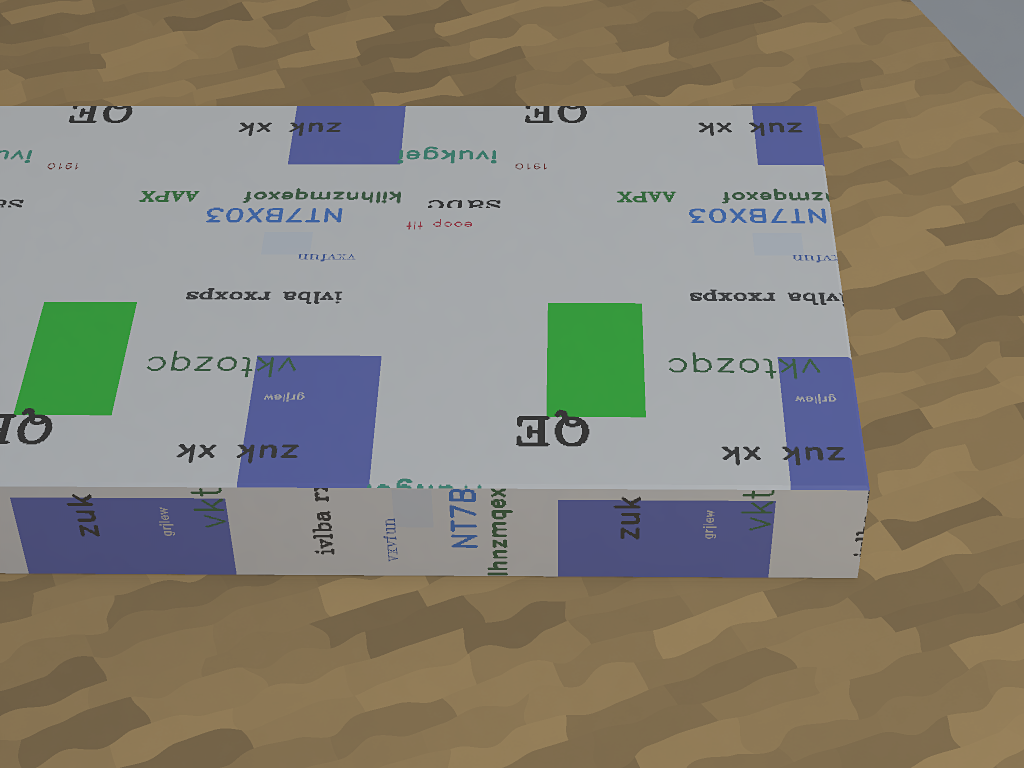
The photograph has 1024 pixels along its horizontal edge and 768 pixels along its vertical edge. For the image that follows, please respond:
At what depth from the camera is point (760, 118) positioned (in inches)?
24.69

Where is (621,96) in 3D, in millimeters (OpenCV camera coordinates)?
(35, -92, 693)

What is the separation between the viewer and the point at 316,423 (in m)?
0.54

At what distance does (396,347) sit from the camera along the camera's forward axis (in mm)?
557

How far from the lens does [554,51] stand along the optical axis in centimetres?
71.2

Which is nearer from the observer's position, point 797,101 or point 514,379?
point 514,379

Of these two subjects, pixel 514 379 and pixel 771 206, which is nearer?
pixel 514 379

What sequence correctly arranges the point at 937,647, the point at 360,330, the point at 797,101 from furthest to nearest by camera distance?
1. the point at 797,101
2. the point at 360,330
3. the point at 937,647

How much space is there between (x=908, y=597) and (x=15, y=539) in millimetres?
222

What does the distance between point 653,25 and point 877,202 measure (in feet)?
0.38

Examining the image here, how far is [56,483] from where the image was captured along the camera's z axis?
52.3 cm

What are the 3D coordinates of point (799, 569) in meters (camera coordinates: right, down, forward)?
(0.072, 0.046, 0.538)

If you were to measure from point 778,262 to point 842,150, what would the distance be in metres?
0.10

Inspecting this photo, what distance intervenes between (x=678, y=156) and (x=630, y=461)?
0.12 m

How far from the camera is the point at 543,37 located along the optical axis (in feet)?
2.35

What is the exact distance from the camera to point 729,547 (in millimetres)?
533

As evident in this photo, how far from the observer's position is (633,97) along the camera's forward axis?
0.69m

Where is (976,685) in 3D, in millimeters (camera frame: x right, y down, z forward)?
(111, 72, 515)

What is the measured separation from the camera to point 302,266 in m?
0.58

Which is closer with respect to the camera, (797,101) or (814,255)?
(814,255)

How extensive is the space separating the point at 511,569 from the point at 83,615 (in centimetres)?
10.7

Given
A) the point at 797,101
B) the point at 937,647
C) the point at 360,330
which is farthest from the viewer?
the point at 797,101

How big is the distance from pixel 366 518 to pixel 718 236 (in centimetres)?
13.2
